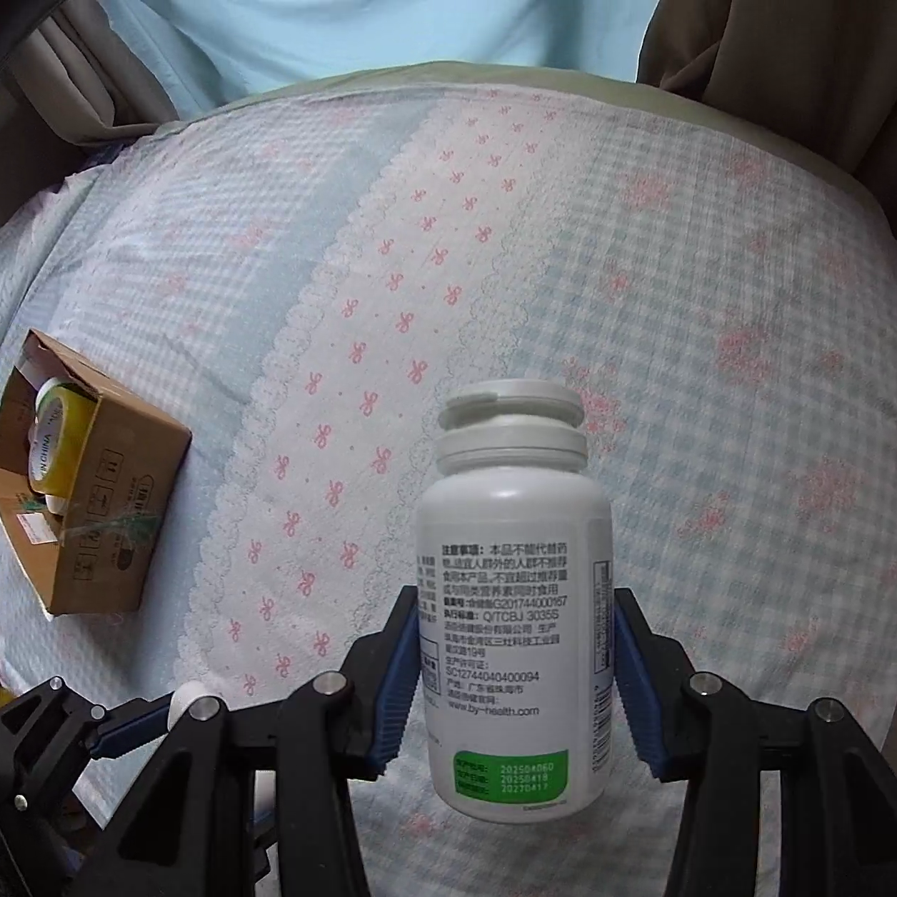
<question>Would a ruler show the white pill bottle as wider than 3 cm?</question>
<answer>yes</answer>
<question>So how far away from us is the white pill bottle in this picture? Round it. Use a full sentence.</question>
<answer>The camera sees the white pill bottle at a depth of 8 cm.</answer>
